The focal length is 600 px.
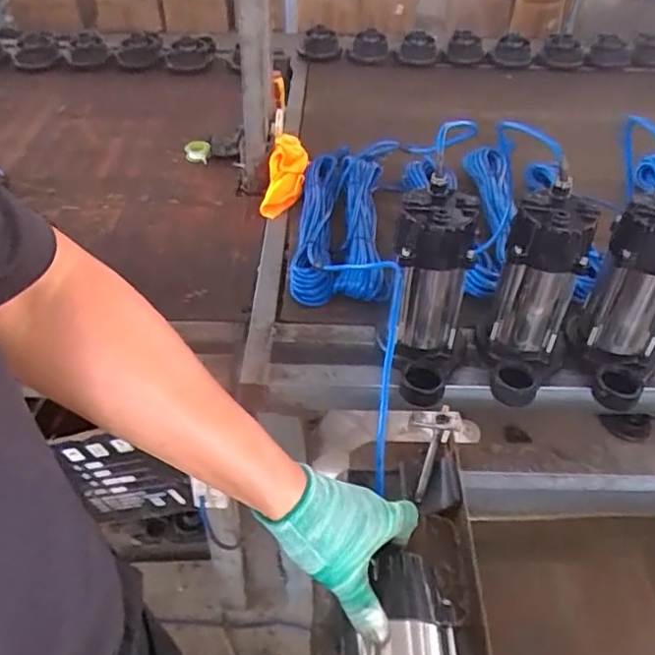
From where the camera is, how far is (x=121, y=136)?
4.301 feet

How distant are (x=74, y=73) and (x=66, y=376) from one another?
130.4cm

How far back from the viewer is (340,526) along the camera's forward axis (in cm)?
47.7

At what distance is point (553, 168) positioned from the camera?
1021mm

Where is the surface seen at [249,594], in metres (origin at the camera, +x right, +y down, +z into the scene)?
(-0.174, 0.595, 1.364)

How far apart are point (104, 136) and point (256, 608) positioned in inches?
43.45

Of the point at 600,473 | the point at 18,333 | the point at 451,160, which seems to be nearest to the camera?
the point at 18,333

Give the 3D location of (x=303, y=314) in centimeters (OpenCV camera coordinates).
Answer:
(-3.6, -2.0, 88.8)

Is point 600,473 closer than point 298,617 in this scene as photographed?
Yes

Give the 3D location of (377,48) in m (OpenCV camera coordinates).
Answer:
(0.124, -0.697, 1.455)

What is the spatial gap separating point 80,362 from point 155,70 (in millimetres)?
1286

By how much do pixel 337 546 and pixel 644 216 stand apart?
0.505m

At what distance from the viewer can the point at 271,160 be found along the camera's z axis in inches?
41.93

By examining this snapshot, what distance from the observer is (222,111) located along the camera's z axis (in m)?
1.309

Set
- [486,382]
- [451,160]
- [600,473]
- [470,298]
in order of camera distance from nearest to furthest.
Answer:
[600,473], [486,382], [470,298], [451,160]

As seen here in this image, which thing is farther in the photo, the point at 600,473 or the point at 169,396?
the point at 600,473

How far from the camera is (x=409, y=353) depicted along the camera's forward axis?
78.0cm

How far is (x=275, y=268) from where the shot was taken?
3.204 feet

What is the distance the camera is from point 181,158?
1188 mm

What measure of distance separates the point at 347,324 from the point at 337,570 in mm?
434

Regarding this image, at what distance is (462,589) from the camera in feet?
1.997

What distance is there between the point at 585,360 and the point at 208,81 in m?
1.064

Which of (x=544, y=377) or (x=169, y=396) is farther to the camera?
(x=544, y=377)
